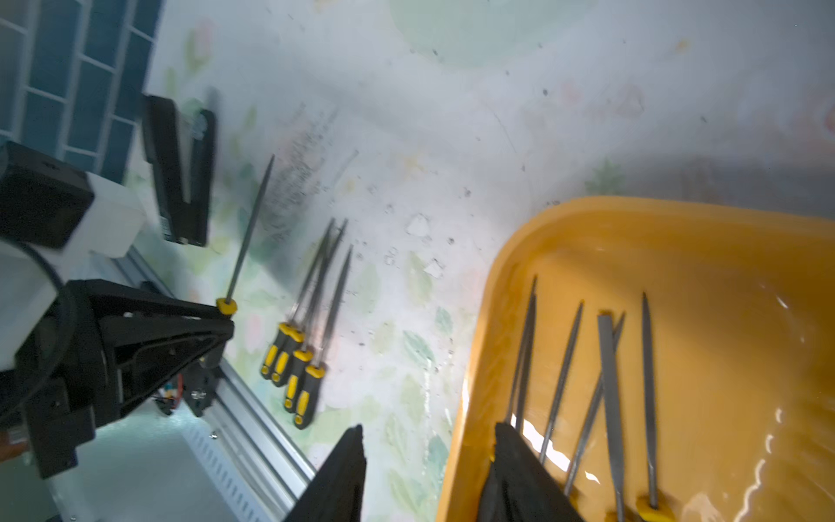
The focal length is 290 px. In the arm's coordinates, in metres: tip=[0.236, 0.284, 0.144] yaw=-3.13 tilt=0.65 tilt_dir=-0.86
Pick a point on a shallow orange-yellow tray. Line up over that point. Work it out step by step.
Shallow orange-yellow tray: pixel (732, 270)
Where the gripper would land: (479, 374)
Error right in the picture ≈ 0.123 m
Error up in the picture ≈ 0.053 m
Picture right, in the arm's axes = (cos(yaw), sin(yaw)) = (cos(-3.13), sin(-3.13)) = (-1.000, -0.012)
Picture up, in the arm's axes = (-sin(yaw), cos(yaw)) = (0.012, -1.000)
Move = error right * picture right + error up * picture up = 0.123 * (-1.000, -0.012) + 0.053 * (0.012, -1.000) = (-0.122, -0.054) m
New position = tip + move = (0.236, 0.284) + (-0.122, -0.054) = (0.114, 0.230) m
Distance to move = sqrt((-0.122)^2 + (-0.054)^2) = 0.133 m
Already lined up (within 0.02 m)? 0.133 >= 0.02, so no
